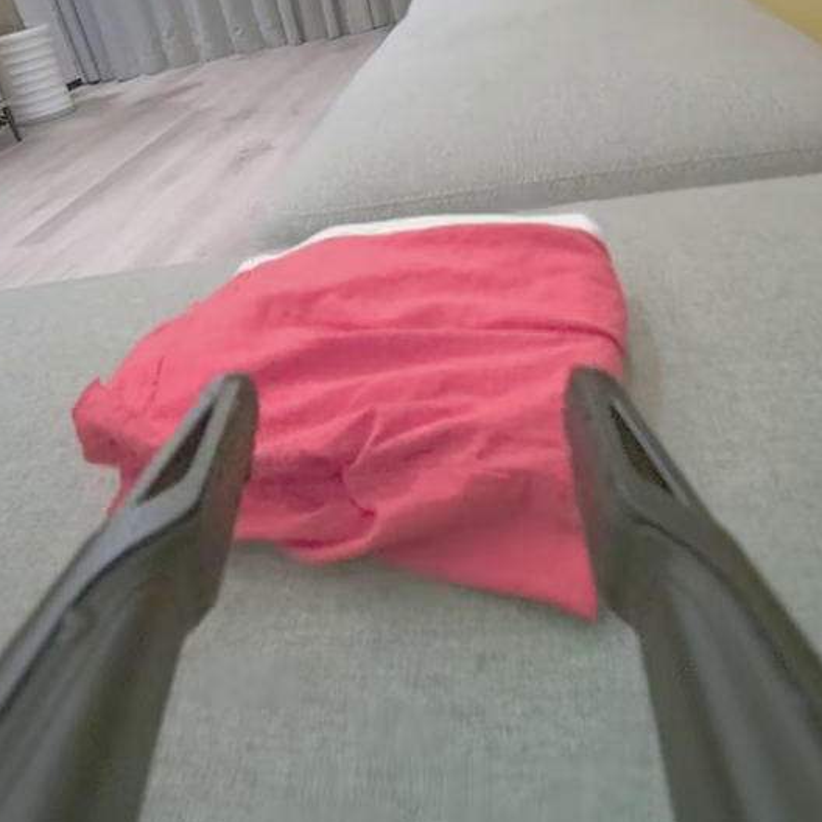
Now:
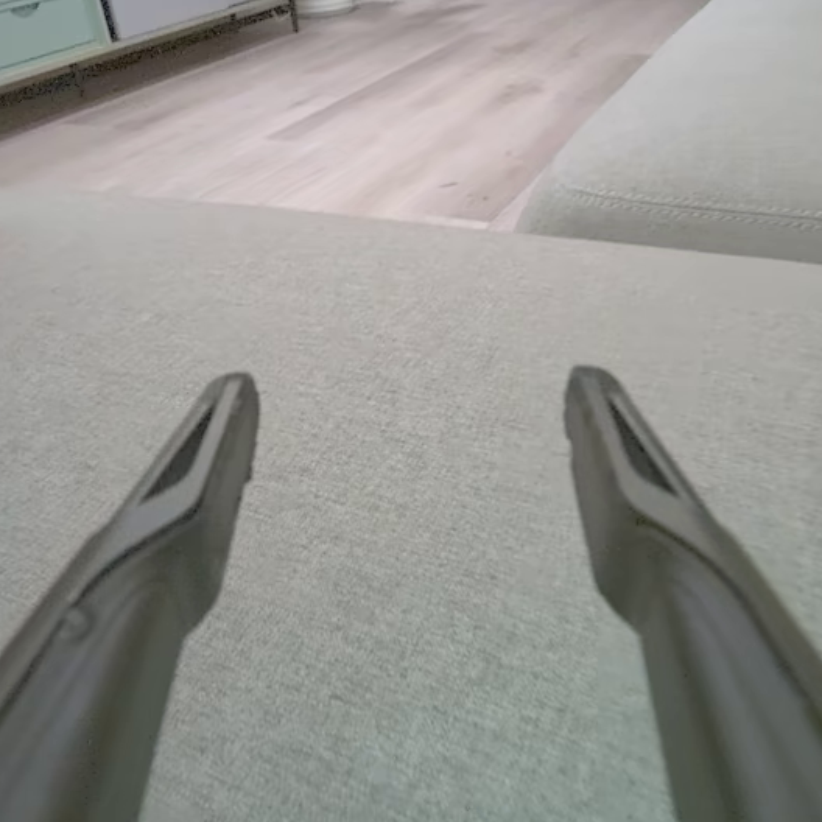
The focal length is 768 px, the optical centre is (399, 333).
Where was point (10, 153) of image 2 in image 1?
out of view
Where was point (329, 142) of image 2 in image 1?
[79, 237]
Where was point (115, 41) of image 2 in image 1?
out of view
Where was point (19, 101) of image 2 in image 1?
out of view
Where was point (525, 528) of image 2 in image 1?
hidden
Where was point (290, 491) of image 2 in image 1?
[71, 447]
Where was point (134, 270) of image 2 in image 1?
out of view
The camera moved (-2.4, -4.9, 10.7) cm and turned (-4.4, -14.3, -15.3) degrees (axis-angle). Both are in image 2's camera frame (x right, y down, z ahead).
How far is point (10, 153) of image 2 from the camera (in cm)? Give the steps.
In image 1: out of view, so can't triangulate
Depth by eye ≈ 196.6 cm
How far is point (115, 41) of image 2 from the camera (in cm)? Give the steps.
In image 1: out of view, so can't triangulate
Depth by eye ≈ 228.3 cm
